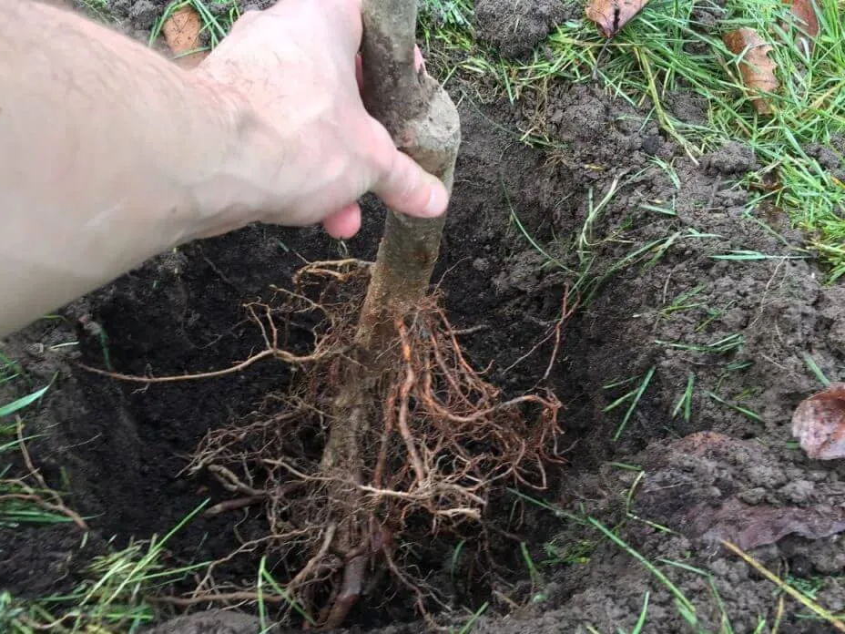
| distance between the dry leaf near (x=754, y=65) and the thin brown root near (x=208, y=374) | 43.0 centimeters. |
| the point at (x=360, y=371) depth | 52.6 centimeters. |
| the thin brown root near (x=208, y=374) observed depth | 49.5 centimeters. |
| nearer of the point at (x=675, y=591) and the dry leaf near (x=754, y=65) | The point at (x=675, y=591). |
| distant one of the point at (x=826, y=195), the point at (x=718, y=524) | The point at (x=826, y=195). |
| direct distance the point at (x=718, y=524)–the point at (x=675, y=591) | 4.4 centimeters. |
